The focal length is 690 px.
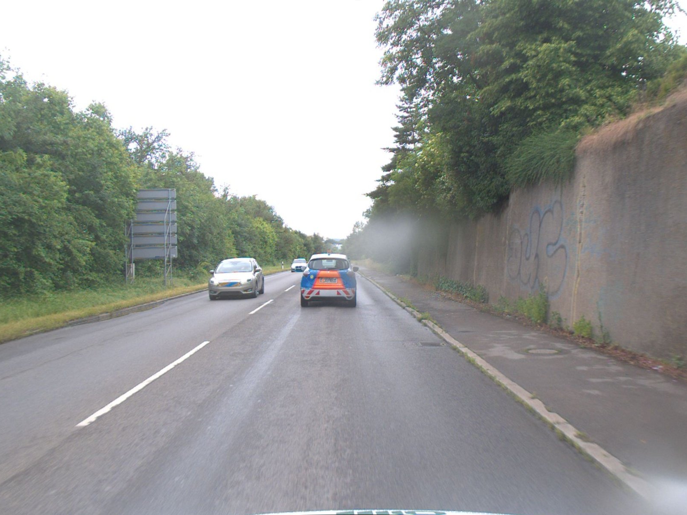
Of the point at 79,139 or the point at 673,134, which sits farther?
the point at 79,139

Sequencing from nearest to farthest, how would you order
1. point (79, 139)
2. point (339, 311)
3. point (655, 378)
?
point (655, 378) < point (339, 311) < point (79, 139)

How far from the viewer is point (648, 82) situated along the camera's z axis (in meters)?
15.0

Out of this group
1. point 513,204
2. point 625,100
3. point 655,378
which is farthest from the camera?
point 513,204

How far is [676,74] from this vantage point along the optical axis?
10702mm

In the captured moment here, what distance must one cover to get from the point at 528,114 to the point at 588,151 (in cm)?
312

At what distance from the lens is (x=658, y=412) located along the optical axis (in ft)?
20.9

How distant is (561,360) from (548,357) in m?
0.27

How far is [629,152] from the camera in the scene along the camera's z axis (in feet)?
34.3

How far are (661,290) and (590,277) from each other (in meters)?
2.54

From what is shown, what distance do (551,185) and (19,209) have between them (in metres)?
16.2

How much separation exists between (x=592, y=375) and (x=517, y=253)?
851 centimetres

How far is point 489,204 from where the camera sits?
61.0ft

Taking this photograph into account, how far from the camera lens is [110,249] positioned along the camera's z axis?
3014 centimetres

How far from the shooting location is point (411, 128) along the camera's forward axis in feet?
161

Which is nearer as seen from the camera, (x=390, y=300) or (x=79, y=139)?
(x=390, y=300)

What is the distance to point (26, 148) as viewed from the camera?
88.6 ft

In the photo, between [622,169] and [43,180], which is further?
[43,180]

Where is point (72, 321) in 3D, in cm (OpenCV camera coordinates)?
(-670, 152, 1730)

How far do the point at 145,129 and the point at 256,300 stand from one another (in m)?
31.7

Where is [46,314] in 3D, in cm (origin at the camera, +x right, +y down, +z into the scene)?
(-792, 145, 1861)

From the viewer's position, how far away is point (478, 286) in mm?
20086

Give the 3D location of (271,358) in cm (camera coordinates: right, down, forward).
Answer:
(-106, 140, 1017)
